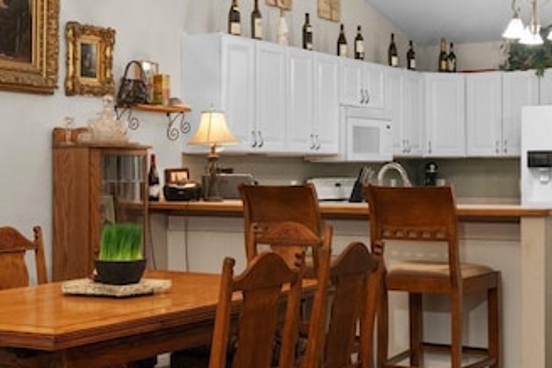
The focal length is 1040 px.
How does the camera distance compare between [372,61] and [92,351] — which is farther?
[372,61]

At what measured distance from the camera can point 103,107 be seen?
588cm

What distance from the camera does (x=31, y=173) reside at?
5.46 metres

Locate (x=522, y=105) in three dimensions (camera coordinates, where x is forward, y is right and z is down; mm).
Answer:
(8749, 2091, -666)

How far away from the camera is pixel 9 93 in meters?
5.35

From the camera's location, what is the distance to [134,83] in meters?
5.93

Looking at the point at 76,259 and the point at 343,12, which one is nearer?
the point at 76,259

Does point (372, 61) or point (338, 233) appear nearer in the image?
point (338, 233)

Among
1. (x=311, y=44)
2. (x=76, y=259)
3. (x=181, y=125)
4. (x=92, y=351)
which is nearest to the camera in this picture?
(x=92, y=351)

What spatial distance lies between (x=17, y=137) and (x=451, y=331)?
7.87 feet

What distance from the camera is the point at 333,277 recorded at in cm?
322

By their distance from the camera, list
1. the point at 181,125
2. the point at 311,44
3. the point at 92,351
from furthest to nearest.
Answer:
the point at 311,44
the point at 181,125
the point at 92,351

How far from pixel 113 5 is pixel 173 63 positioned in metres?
0.59

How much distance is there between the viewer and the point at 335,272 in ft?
10.5

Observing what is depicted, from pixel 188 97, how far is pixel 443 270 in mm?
2343

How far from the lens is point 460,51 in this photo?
9.37 m

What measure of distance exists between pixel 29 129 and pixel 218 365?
118 inches

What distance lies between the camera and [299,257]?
2994 millimetres

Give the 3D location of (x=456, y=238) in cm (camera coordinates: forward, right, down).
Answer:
(460, 80, 24)

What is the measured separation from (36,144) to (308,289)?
236 centimetres

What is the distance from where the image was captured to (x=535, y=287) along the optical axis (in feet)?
15.7

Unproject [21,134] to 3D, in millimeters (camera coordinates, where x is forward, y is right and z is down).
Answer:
(5405, -1313, -258)

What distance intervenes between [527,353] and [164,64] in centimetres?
283
